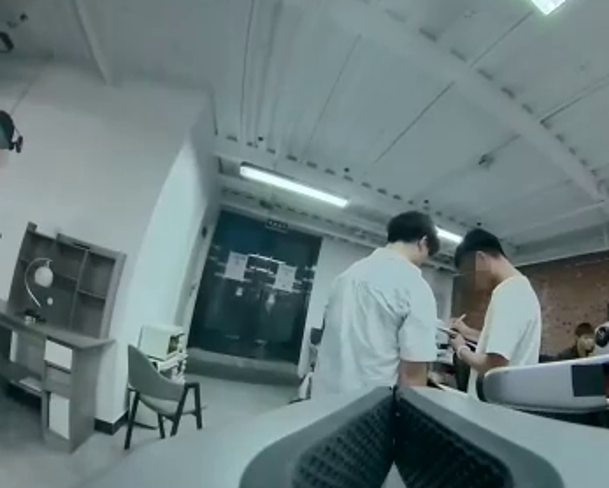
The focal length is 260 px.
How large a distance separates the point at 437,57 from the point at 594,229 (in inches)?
151.38

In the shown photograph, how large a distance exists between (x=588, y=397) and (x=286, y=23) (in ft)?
7.854

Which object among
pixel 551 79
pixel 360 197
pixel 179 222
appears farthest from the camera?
pixel 360 197

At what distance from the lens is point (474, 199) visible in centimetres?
310.7

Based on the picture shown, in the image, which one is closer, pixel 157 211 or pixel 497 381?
pixel 497 381

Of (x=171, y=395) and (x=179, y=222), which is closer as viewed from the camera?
(x=171, y=395)

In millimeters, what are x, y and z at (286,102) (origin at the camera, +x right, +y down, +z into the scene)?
(-228, -1373, 2533)

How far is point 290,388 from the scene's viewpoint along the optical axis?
418.7 cm

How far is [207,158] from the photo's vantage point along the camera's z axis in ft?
10.974

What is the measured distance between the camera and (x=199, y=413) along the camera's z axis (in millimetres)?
1737

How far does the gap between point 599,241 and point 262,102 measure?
16.613ft

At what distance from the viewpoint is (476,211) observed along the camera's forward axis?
11.055 feet

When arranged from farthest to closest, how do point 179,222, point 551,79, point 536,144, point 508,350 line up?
1. point 179,222
2. point 536,144
3. point 551,79
4. point 508,350

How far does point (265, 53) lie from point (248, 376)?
468.7cm

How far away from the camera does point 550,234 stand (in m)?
3.187

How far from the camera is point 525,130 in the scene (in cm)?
160.1

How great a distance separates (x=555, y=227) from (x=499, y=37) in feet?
11.218

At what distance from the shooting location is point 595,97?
1.124m

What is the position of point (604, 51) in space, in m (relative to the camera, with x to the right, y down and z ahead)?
(1.865, -1.435, 0.815)

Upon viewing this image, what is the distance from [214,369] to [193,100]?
405.1 centimetres

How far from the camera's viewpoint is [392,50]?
1454 millimetres

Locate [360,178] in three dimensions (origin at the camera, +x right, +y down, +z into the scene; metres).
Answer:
(0.722, -0.898, 3.488)

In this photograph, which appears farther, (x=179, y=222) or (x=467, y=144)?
(x=179, y=222)
